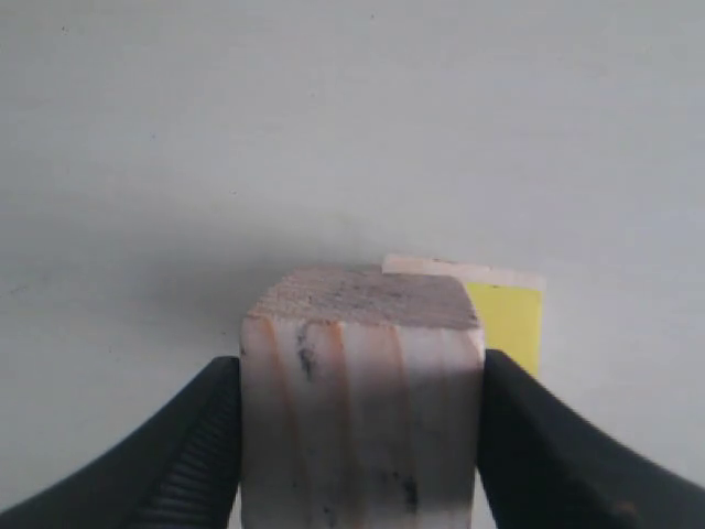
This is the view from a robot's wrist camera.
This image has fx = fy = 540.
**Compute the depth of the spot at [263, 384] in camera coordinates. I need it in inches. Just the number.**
4

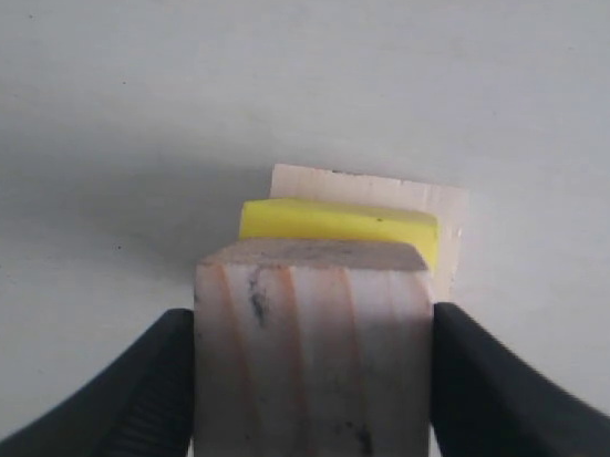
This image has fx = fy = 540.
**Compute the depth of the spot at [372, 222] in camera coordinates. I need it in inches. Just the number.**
6

